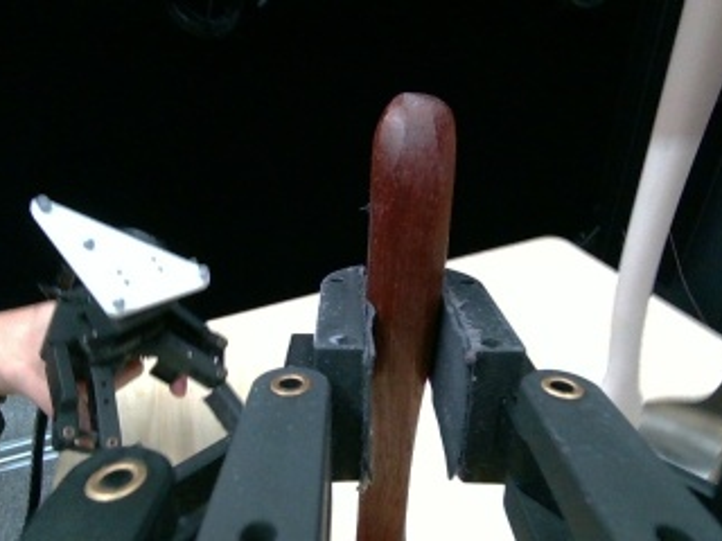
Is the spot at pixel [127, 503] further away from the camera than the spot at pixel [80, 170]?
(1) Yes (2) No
2

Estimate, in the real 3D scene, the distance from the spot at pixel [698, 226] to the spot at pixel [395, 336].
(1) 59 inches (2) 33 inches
1

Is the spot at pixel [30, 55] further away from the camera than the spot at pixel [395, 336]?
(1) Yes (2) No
1

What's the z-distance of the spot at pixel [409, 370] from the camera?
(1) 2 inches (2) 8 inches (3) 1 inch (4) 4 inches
4

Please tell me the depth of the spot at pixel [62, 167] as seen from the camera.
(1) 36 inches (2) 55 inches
1

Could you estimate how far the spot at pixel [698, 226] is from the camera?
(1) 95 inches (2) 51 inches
2

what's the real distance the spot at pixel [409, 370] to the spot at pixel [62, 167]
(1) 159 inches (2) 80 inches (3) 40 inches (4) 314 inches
3

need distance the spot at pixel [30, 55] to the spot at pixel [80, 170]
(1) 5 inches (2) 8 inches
2

